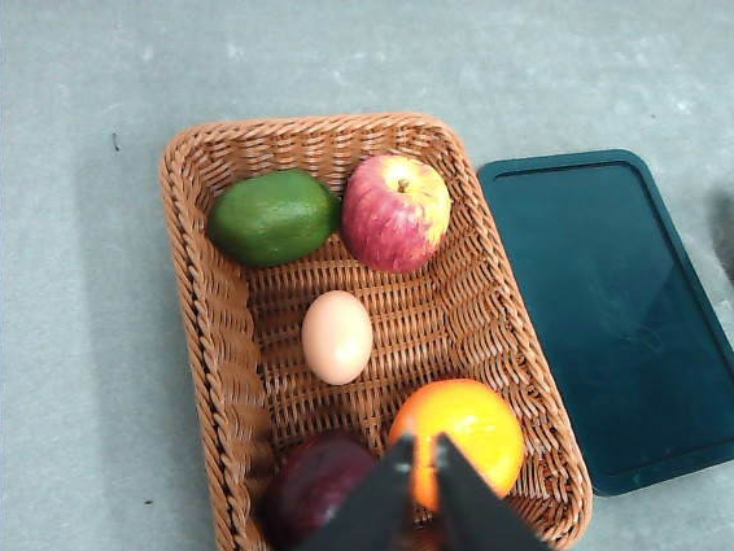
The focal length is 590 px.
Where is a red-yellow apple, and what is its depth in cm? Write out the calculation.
Position in the image: (396, 200)
Edge pixels: (384, 270), (406, 157)
Size in pixels = √((406 − 384)² + (270 − 157)²) = 115 px
Physical size ≈ 7.5 cm
Distance from the camera = focal length × physical size / size in pixels = 590 × 7.5 / 115 = 38.5 cm
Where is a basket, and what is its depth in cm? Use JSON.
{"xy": [451, 318], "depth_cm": 40.9}
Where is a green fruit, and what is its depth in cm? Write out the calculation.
Position in the image: (275, 217)
Edge pixels: (209, 236), (338, 201)
Size in pixels = √((338 − 209)² + (236 − 201)²) = 134 px
Physical size ≈ 8.3 cm
Distance from the camera = focal length × physical size / size in pixels = 590 × 8.3 / 134 = 36.5 cm
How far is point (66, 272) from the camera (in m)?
0.377
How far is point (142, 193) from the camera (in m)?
0.410
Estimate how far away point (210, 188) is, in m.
0.381
